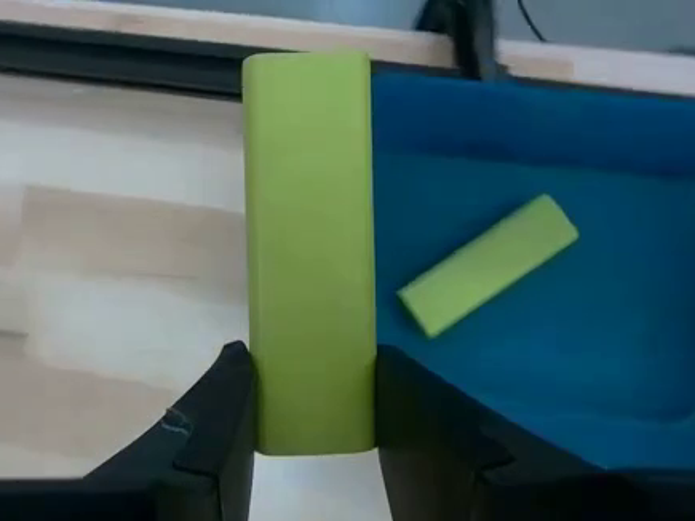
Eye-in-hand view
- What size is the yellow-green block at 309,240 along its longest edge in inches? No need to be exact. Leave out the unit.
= 3
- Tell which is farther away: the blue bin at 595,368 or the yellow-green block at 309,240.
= blue bin
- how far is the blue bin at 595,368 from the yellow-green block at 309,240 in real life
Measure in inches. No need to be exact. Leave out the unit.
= 8
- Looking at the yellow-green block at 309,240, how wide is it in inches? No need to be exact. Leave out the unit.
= 1
